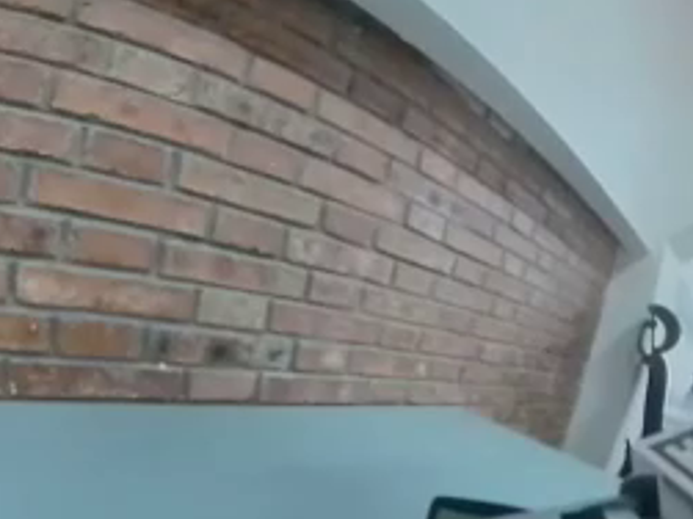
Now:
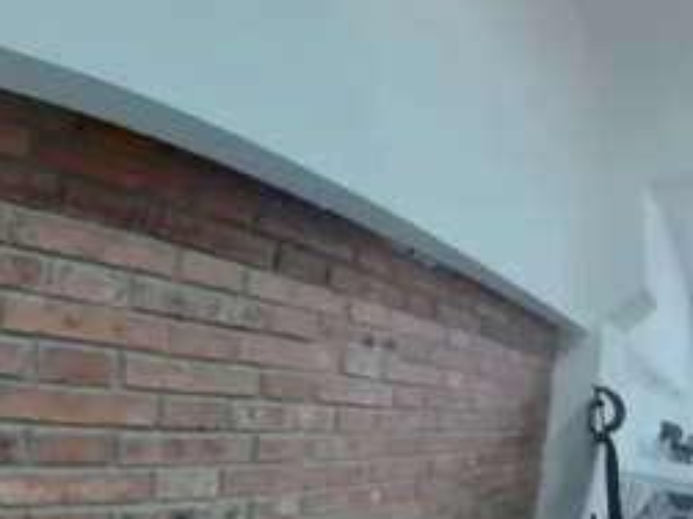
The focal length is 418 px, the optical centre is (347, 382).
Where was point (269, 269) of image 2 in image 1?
[342, 94]
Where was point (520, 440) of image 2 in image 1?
[565, 351]
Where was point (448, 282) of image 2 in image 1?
[520, 159]
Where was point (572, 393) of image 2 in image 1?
[623, 314]
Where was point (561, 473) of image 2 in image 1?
[601, 393]
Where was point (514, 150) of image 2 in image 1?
[603, 37]
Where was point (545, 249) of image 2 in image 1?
[621, 148]
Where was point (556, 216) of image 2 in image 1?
[635, 119]
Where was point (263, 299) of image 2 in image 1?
[333, 125]
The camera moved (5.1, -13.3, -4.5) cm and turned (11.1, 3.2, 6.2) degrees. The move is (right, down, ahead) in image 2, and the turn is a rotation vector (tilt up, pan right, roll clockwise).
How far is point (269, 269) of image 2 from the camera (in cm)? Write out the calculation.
In image 1: (342, 94)
Lens distortion: too large to triangulate
Estimated depth ≈ 71.2 cm
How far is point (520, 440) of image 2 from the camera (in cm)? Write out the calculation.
In image 1: (565, 351)
Lens distortion: too large to triangulate
Estimated depth ≈ 147.1 cm
